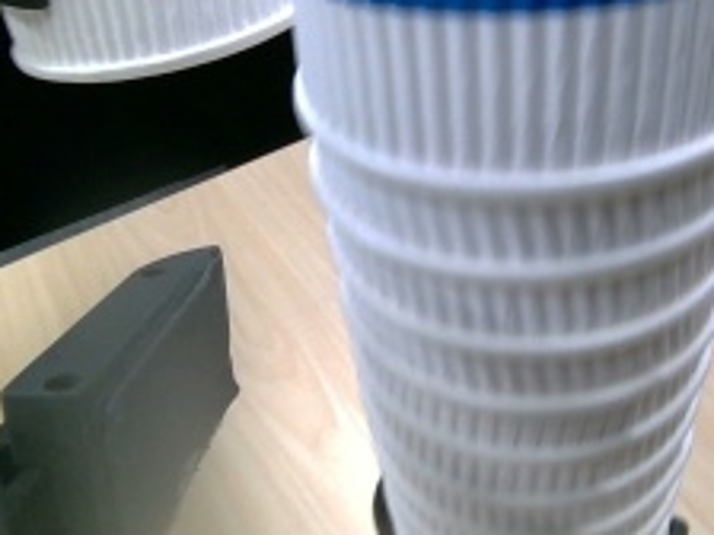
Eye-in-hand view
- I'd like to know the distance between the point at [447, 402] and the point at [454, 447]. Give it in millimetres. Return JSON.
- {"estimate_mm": 13}
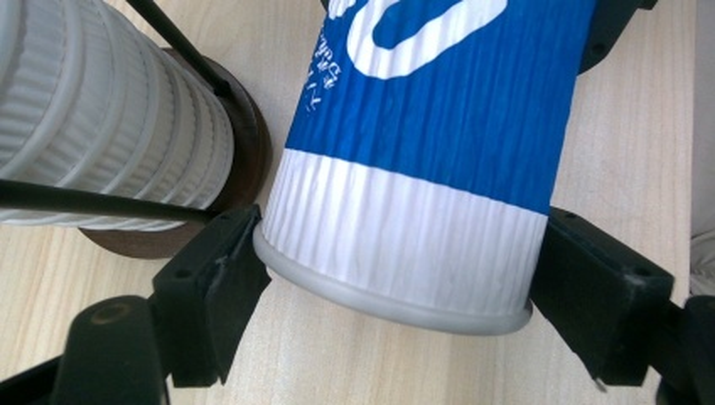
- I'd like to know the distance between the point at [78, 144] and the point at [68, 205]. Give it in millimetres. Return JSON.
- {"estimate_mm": 16}
